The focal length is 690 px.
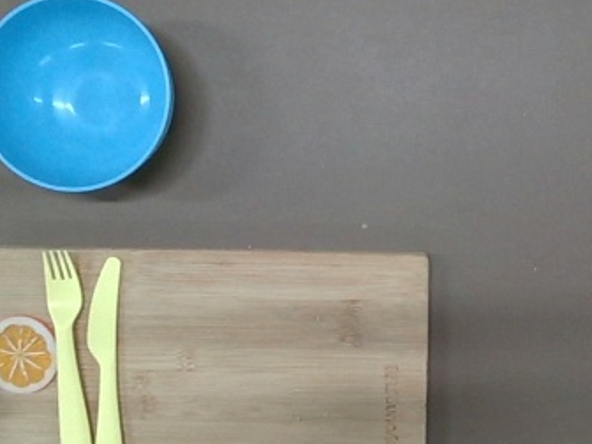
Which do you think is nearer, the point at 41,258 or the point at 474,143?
the point at 474,143

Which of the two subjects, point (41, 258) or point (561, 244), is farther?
point (41, 258)

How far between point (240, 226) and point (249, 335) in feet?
0.269

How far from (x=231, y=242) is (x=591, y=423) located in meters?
0.310

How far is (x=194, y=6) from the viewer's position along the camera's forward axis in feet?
1.726

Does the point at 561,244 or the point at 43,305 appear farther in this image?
the point at 43,305

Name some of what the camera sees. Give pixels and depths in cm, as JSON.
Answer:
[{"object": "yellow fork", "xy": [66, 349], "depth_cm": 53.4}]

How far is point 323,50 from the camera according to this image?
51.4 centimetres

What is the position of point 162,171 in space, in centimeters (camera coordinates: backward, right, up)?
(-53.7, -9.8, 3.8)

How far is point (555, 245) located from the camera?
1.633 ft

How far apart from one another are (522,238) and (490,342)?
8.3cm

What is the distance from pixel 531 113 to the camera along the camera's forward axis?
495 mm

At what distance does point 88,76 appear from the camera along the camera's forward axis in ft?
1.725

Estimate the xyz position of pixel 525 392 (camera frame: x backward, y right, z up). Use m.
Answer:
(-0.507, 0.176, -0.131)

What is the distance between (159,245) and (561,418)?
335mm

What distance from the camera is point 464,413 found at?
51.5 cm

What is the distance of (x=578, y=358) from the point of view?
0.500 m

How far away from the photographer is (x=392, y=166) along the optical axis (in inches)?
20.16
